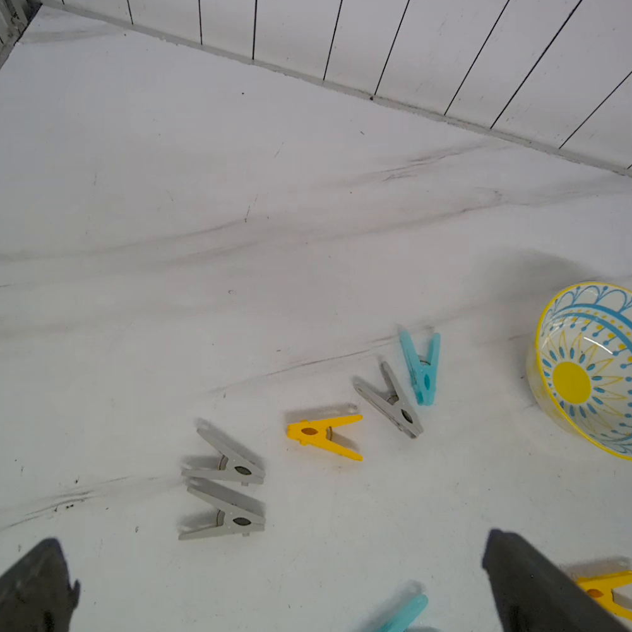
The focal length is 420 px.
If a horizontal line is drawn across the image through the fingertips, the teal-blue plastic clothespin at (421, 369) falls above it.
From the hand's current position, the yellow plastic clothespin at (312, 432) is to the right.
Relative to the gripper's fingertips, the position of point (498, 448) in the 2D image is higher.
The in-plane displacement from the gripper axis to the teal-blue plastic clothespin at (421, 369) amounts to 121 millimetres right and 98 millimetres down.
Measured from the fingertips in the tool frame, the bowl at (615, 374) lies 278 millimetres right, 106 millimetres down and 218 millimetres forward.
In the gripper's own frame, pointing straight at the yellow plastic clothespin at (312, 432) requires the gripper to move down.
